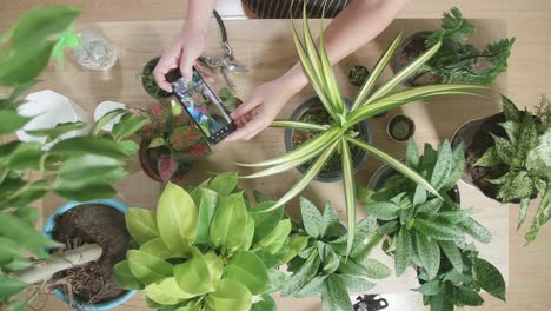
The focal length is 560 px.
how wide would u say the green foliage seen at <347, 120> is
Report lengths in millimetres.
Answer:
Maybe 412 millimetres.
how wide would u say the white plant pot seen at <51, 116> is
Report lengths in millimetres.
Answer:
Maybe 146 millimetres.
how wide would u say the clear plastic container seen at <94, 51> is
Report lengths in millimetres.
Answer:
Maybe 98 millimetres.
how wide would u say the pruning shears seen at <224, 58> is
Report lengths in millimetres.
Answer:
Maybe 70 millimetres.
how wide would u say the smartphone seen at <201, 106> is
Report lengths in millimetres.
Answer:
Maybe 65 millimetres.
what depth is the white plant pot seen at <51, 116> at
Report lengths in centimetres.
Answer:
111.8 centimetres or so.
